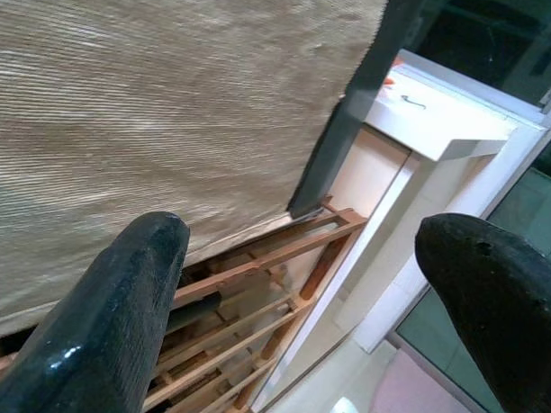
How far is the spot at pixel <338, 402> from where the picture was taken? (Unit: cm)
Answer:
95.6 cm
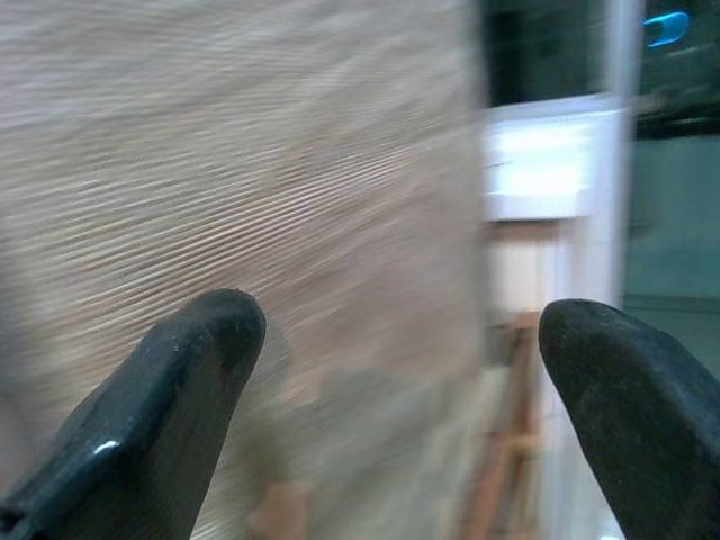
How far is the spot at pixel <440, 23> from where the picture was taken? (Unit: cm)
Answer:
28.9 cm
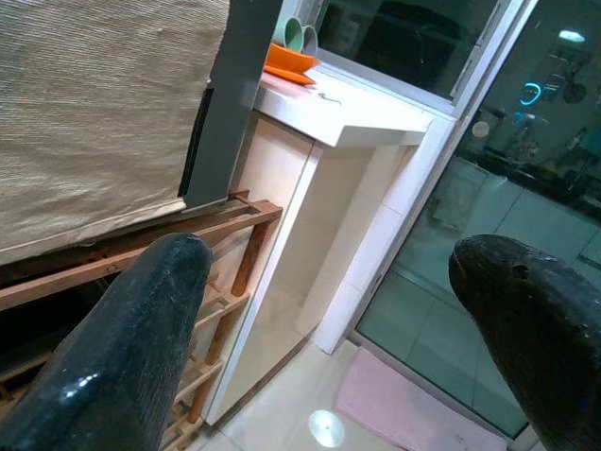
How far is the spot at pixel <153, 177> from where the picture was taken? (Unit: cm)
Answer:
37.0 cm
